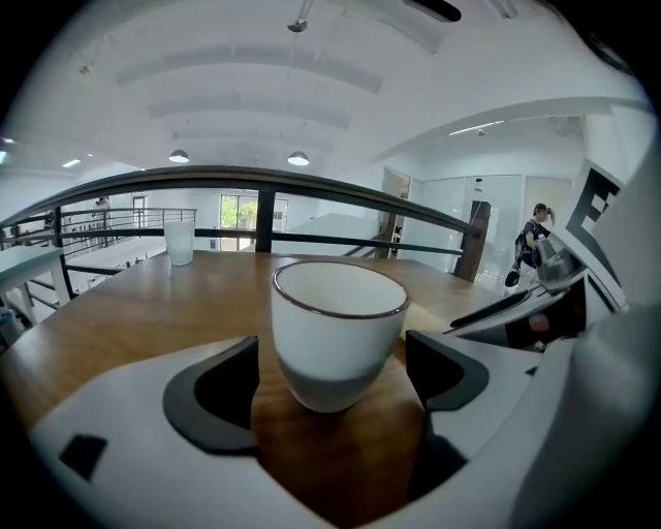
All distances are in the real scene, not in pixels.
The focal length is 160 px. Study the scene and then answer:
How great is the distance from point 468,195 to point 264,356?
4.334m

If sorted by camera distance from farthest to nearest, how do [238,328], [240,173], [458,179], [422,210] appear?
[458,179], [422,210], [240,173], [238,328]

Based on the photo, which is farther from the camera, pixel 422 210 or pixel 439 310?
pixel 422 210

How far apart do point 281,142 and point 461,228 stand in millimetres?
4945

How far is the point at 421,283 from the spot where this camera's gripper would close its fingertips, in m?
0.374

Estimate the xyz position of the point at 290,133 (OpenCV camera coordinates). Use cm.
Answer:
(-116.5, -351.9, 347.2)

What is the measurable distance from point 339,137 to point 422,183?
268.7 cm

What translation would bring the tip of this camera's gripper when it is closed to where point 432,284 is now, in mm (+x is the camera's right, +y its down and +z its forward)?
(272, 10, 288)

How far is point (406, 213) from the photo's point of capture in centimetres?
74.6

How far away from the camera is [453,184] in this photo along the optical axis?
298.5cm

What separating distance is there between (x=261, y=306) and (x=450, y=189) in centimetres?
451.9

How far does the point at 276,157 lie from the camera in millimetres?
4380

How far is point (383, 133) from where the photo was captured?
7.325ft

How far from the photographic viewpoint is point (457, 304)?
286mm

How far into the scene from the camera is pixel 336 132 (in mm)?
3503

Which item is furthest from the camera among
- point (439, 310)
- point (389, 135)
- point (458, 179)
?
point (458, 179)

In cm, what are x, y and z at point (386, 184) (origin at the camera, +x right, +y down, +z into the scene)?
(131.3, -192.3, 350.2)

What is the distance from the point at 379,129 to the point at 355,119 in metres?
1.158

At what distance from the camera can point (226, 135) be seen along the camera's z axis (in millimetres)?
3095

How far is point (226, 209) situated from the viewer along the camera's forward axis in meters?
4.864

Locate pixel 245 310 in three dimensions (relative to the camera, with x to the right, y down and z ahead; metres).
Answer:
(-0.120, 0.066, 0.192)

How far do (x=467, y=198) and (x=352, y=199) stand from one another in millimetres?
3797

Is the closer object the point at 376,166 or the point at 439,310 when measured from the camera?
the point at 439,310

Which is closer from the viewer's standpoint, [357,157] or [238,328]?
[238,328]

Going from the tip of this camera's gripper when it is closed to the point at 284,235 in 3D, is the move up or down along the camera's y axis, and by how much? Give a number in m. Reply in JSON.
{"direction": "up", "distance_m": 0.159}

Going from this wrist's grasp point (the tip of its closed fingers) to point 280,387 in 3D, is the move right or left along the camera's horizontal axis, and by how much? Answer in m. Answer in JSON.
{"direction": "left", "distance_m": 0.050}

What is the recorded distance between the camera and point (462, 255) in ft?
3.674
